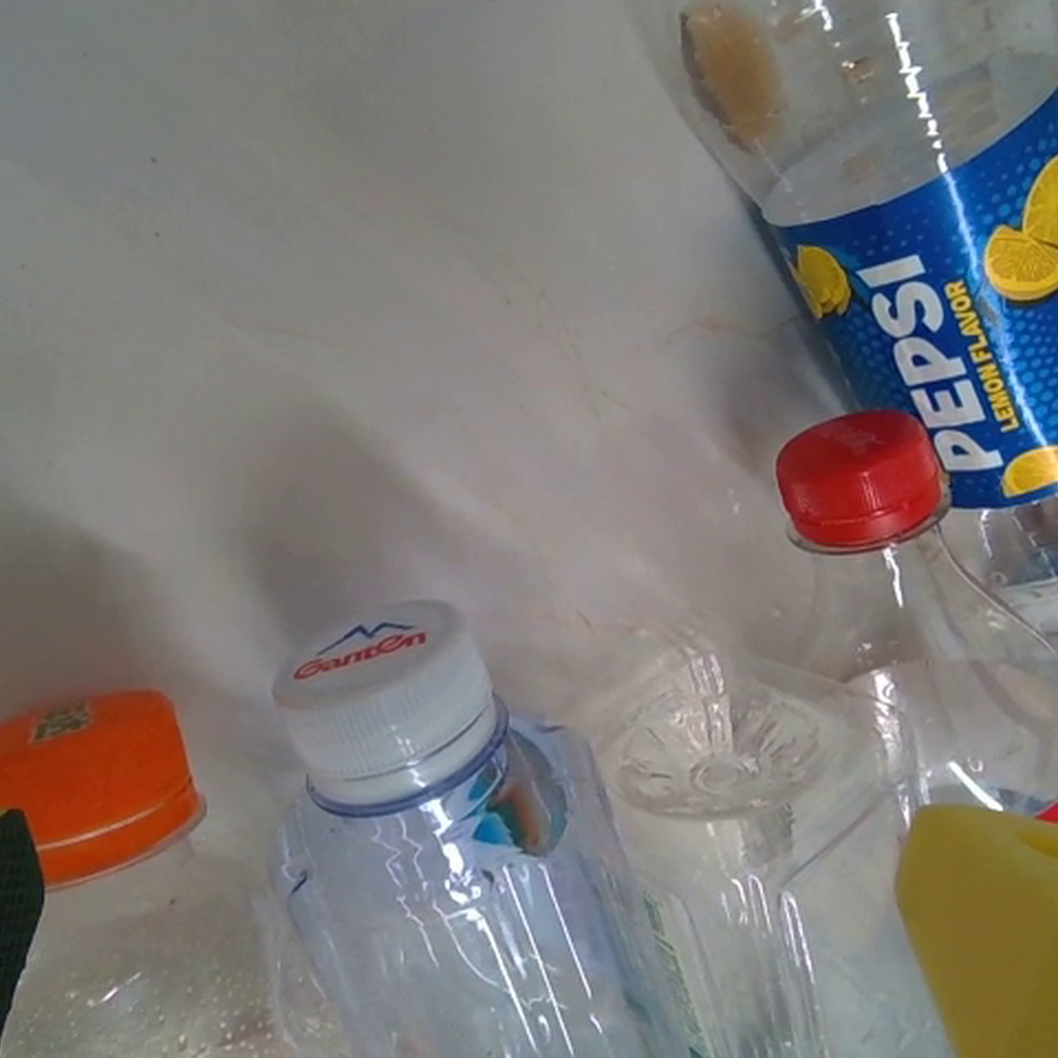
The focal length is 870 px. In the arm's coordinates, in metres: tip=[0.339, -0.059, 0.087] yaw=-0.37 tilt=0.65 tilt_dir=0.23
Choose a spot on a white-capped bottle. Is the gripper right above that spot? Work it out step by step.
White-capped bottle: pixel (406, 838)
Spot straight below the gripper: (345, 761)
Offset right in the picture ≈ 0.008 m
Offset up in the picture ≈ -0.012 m
Picture right, in the arm's axes = (cos(yaw), sin(yaw)) = (cos(-0.37), sin(-0.37)) = (0.932, -0.362)
Picture up, in the arm's axes = (-sin(yaw), cos(yaw)) = (0.362, 0.932)
Move = offset right · picture right + offset up · picture up = 0.008 · (0.932, -0.362) + (-0.012) · (0.362, 0.932) = (0.003, -0.014) m
Goal = tip + move = (0.339, -0.059) + (0.003, -0.014) = (0.342, -0.073) m
Distance to move = √(0.003² + (-0.014)²) = 0.014 m
Lined up (within 0.02 m)? 0.014 < 0.02, so yes
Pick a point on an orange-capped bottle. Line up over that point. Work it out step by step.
Orange-capped bottle: pixel (76, 783)
Spot straight below the gripper: (345, 761)
Offset right in the picture ≈ -0.033 m
Offset up in the picture ≈ 0.000 m
Picture right, in the arm's axes = (cos(yaw), sin(yaw)) = (cos(-0.37), sin(-0.37)) = (0.932, -0.362)
Picture up, in the arm's axes = (-sin(yaw), cos(yaw)) = (0.362, 0.932)
Move = offset right · picture right + offset up · picture up = -0.033 · (0.932, -0.362) + 0.000 · (0.362, 0.932) = (-0.031, 0.012) m
Goal = tip + move = (0.339, -0.059) + (-0.031, 0.012) = (0.308, -0.047) m
Distance to move = √((-0.031)² + 0.012²) = 0.033 m
Lined up before the move (within 0.02 m)? 0.033 ≥ 0.02, so no
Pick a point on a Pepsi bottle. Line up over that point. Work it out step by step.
Pepsi bottle: pixel (935, 287)
Spot straight below the gripper: (345, 761)
Offset right in the picture ≈ 0.114 m
Offset up in the picture ≈ 0.071 m
Picture right, in the arm's axes = (cos(yaw), sin(yaw)) = (cos(-0.37), sin(-0.37)) = (0.932, -0.362)
Picture up, in the arm's axes = (-sin(yaw), cos(yaw)) = (0.362, 0.932)
Move = offset right · picture right + offset up · picture up = 0.114 · (0.932, -0.362) + 0.071 · (0.362, 0.932) = (0.132, 0.025) m
Goal = tip + move = (0.339, -0.059) + (0.132, 0.025) = (0.471, -0.034) m
Distance to move = √(0.132² + 0.025²) = 0.134 m
Lined up before the move (within 0.02 m)? 0.134 ≥ 0.02, so no
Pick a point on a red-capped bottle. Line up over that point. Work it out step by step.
Red-capped bottle: pixel (871, 481)
Spot straight below the gripper: (345, 761)
Offset right in the picture ≈ 0.112 m
Offset up in the picture ≈ 0.035 m
Picture right, in the arm's axes = (cos(yaw), sin(yaw)) = (cos(-0.37), sin(-0.37)) = (0.932, -0.362)
Picture up, in the arm's axes = (-sin(yaw), cos(yaw)) = (0.362, 0.932)
Move = offset right · picture right + offset up · picture up = 0.112 · (0.932, -0.362) + 0.035 · (0.362, 0.932) = (0.117, -0.008) m
Goal = tip + move = (0.339, -0.059) + (0.117, -0.008) = (0.456, -0.067) m
Distance to move = √(0.117² + (-0.008)²) = 0.117 m
Lined up before the move (within 0.02 m)? 0.117 ≥ 0.02, so no
